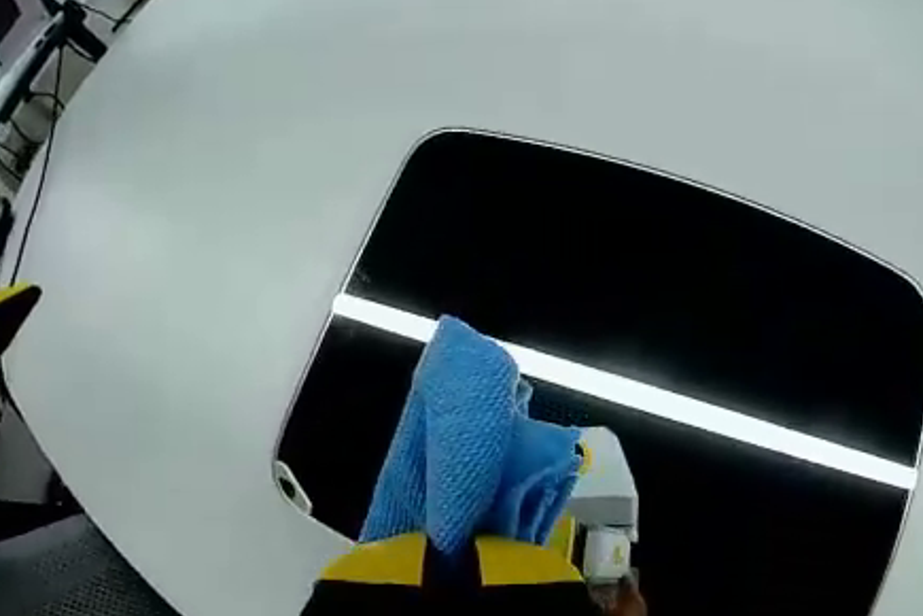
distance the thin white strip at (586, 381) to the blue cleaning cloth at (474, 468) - 5 centimeters
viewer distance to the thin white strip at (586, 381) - 13 centimeters
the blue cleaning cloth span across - 5 centimeters
